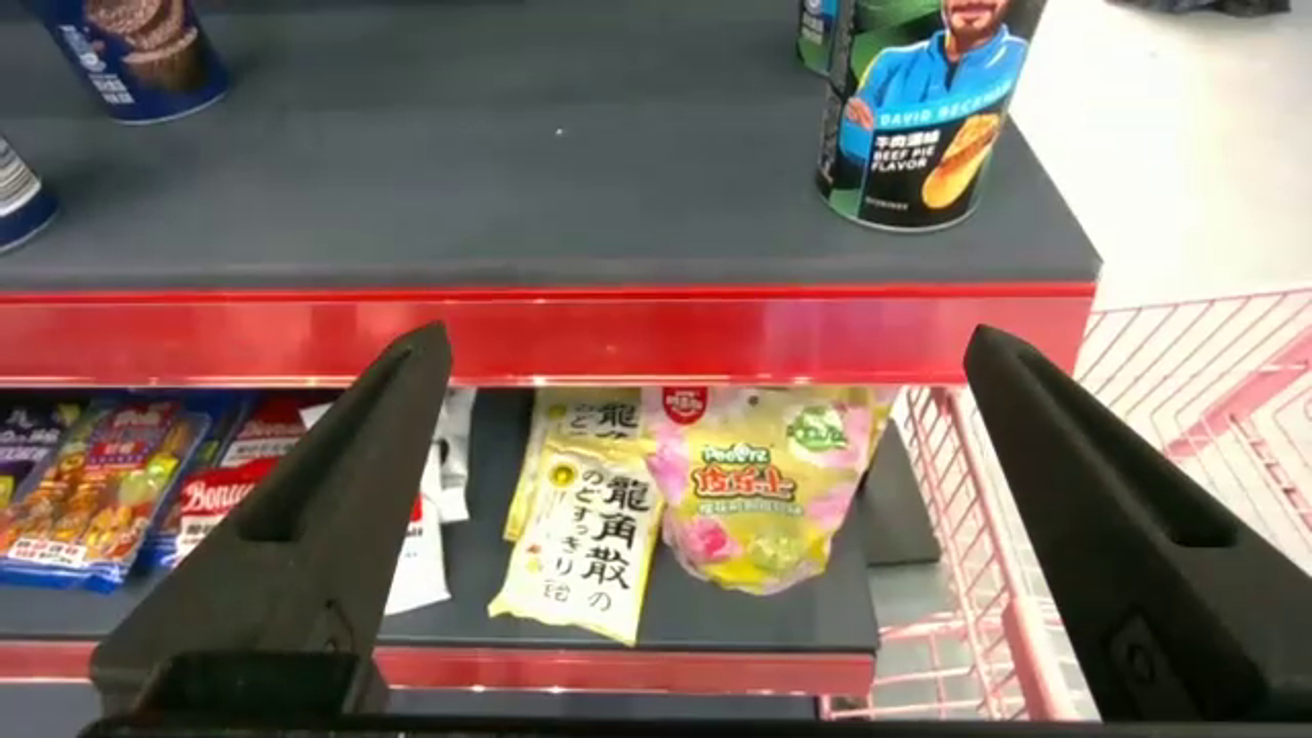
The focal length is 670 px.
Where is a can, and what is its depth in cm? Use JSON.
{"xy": [927, 70], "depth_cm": 21.7}
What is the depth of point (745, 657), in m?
0.565
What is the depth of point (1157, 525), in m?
0.080
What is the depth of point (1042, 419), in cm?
9.9
